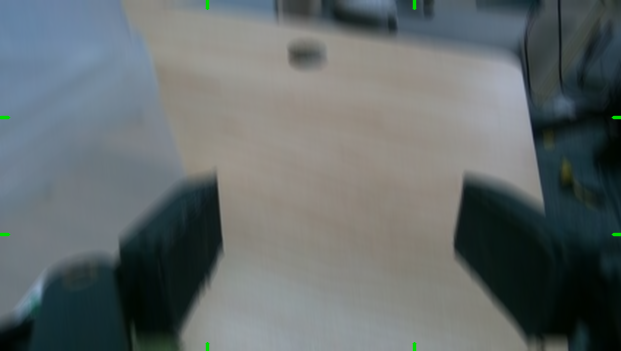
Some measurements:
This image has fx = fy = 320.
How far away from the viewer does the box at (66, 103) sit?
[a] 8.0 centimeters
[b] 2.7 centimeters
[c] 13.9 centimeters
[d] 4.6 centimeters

c

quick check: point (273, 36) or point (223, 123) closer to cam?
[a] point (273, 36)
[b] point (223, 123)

b

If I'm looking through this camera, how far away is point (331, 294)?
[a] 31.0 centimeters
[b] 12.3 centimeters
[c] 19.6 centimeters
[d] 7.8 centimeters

c

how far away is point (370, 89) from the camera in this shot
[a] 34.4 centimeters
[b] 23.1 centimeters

a

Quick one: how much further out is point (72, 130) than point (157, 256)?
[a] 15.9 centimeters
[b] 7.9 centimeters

b

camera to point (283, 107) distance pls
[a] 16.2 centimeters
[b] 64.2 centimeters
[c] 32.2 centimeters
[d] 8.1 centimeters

c

